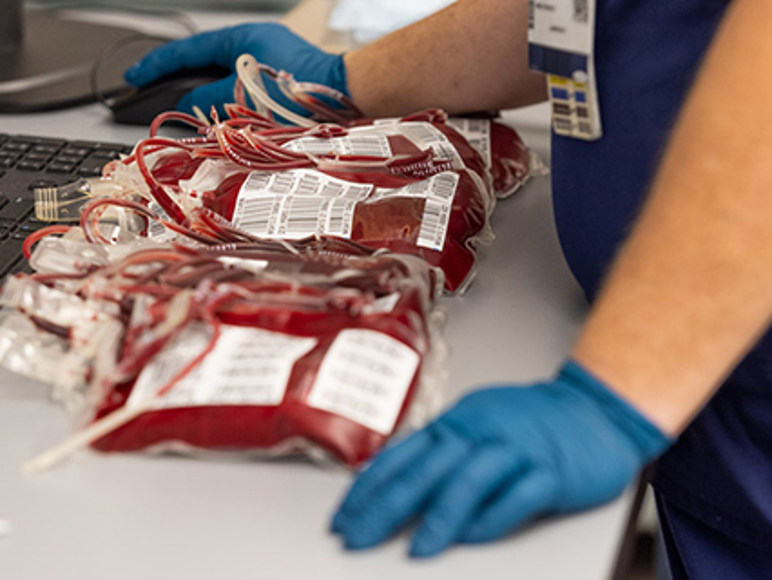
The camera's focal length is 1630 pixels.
Prompt: Pick the farther one: the blue nitrile glove at pixel (502, 464) or the computer mouse at pixel (160, 95).
Response: the computer mouse

Prompt: How long is the white label on blood bag at pixel (221, 368) in actual size, in millimeters?
Response: 100 millimeters

Prompt: Estimate the distance that separates the white label on blood bag at pixel (221, 368) and the blue nitrile glove at pixel (502, 464). (in millimeters)
Response: 166 millimeters

